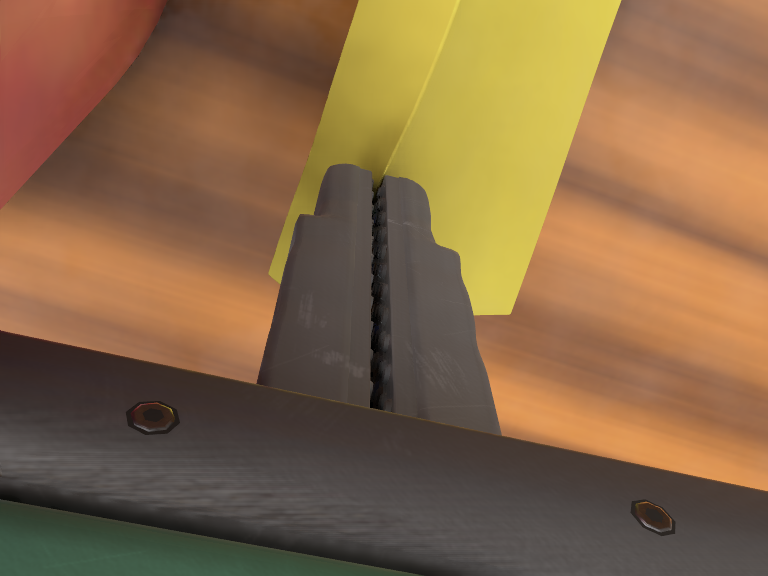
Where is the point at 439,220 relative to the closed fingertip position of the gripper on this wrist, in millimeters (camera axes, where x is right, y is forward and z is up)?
(20, 22, 1)

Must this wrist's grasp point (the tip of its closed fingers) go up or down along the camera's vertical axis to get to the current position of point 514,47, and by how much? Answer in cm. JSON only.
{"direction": "up", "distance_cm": 4.9}

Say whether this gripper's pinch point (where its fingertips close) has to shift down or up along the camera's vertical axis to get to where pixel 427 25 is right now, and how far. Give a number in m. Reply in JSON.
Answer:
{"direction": "up", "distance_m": 0.047}

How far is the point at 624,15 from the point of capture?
0.290 meters

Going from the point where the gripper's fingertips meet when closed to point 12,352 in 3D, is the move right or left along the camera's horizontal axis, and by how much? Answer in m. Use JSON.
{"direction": "left", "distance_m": 0.031}

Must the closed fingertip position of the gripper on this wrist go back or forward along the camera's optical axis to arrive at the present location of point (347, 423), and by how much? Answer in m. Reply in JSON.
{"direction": "back", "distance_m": 0.111}

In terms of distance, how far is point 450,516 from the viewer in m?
0.067

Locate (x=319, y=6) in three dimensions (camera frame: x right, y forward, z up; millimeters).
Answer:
(-25, 287, 111)

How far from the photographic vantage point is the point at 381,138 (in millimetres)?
184

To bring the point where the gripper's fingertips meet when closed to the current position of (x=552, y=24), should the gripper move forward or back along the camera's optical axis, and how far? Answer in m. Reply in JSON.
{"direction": "forward", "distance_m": 0.031}

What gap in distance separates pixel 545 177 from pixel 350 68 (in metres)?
0.084

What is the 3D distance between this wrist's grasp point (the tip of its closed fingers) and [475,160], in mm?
42

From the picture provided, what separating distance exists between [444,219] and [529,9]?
0.206ft

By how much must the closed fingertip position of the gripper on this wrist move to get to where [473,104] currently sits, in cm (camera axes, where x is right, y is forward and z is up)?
(2.8, 1.2, 3.1)

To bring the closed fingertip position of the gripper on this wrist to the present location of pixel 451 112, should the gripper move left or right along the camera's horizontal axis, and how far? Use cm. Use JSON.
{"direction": "right", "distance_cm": 2.2}

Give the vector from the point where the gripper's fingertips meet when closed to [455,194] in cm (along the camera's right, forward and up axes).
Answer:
(2.5, 2.2, 0.8)

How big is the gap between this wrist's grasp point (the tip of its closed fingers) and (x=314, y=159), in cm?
2.7

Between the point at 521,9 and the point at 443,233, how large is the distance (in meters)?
0.065

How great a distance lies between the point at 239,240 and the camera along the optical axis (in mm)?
335

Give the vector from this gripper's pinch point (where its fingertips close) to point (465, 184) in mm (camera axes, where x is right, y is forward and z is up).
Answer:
(28, 24, 11)
